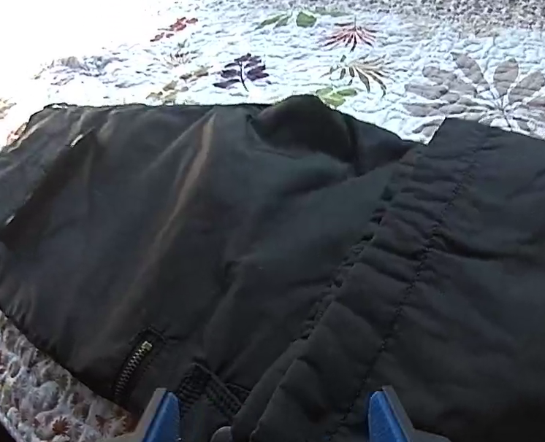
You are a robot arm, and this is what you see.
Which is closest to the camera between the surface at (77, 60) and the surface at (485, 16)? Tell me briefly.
That's the surface at (485, 16).

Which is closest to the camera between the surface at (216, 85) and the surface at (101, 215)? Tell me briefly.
That's the surface at (101, 215).

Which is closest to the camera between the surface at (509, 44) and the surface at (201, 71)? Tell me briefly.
That's the surface at (509, 44).

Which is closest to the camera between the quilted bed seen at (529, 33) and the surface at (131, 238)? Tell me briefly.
That's the surface at (131, 238).

